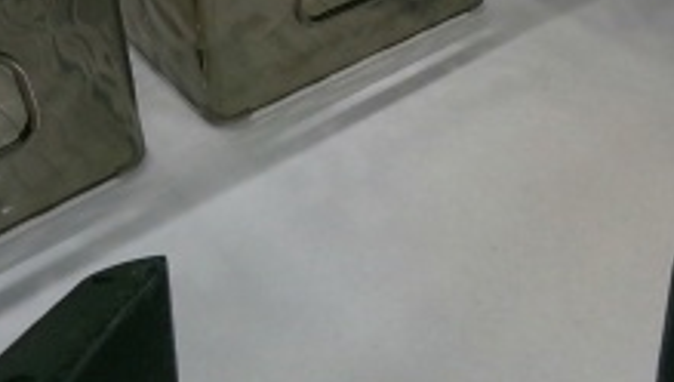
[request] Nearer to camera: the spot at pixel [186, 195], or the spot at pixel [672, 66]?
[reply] The spot at pixel [186, 195].
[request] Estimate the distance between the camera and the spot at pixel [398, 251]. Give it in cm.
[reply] 21.6 centimeters.
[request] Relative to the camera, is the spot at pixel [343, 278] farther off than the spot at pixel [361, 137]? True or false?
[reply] False.
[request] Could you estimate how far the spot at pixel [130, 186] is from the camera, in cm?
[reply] 22.6 centimeters.
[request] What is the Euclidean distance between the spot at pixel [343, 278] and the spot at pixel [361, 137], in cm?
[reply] 6.5 centimeters.
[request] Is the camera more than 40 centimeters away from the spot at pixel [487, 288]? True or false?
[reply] False.
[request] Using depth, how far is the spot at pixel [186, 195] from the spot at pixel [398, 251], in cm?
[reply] 7.3 centimeters.
